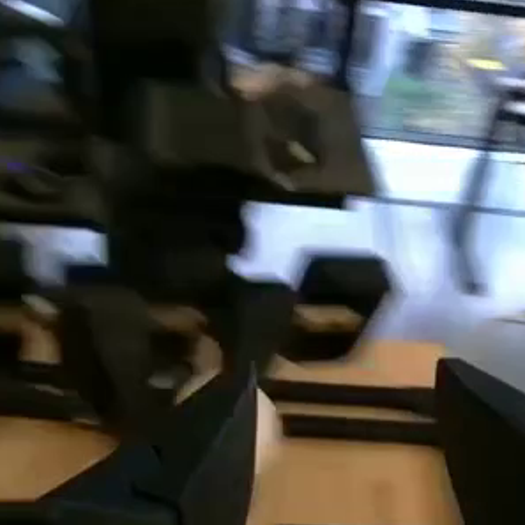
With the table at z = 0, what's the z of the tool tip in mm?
roughly 467 millimeters
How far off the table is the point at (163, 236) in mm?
roughly 421 millimeters
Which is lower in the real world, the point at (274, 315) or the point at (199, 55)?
the point at (274, 315)
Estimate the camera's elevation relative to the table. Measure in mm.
roughly 542 millimeters
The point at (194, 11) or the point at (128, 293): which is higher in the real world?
the point at (194, 11)
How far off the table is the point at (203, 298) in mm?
roughly 404 millimeters
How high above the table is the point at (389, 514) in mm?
roughly 0 millimeters
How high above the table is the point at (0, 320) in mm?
roughly 404 millimeters
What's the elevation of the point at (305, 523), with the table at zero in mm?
roughly 0 millimeters
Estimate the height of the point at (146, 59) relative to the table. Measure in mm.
roughly 475 millimeters
